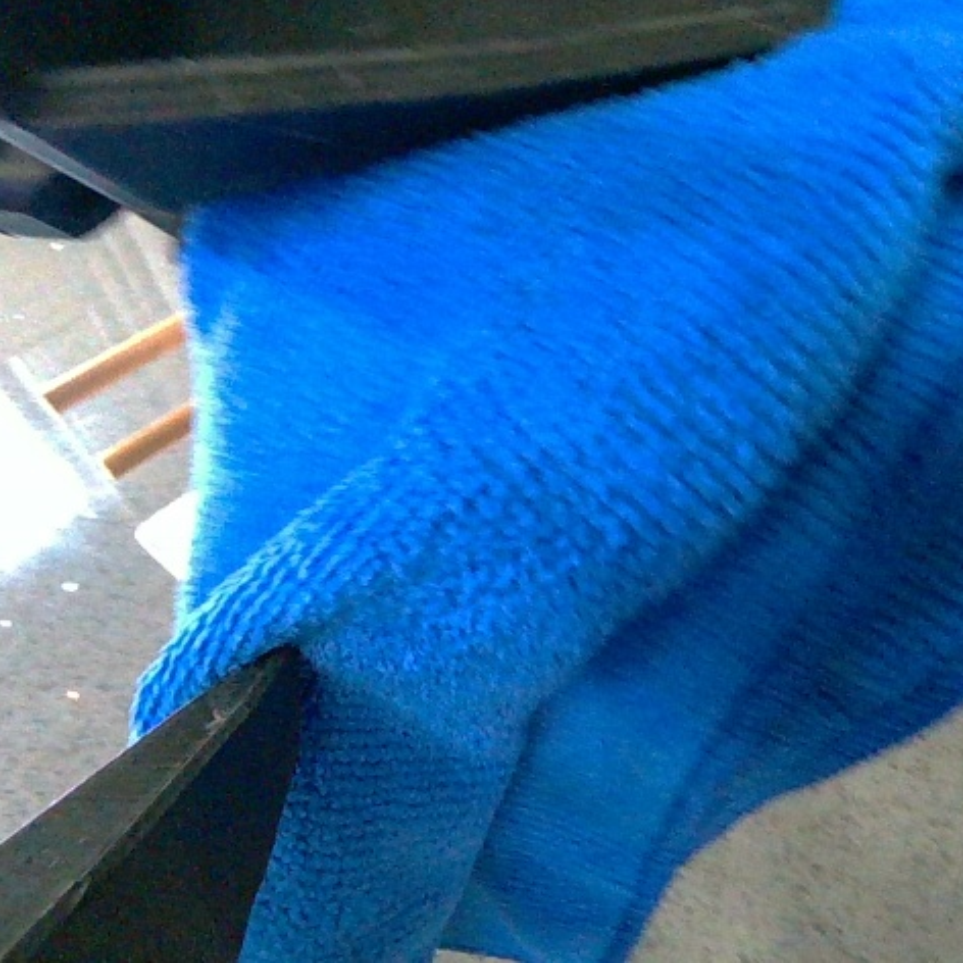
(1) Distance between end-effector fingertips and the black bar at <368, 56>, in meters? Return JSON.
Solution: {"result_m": 0.072}
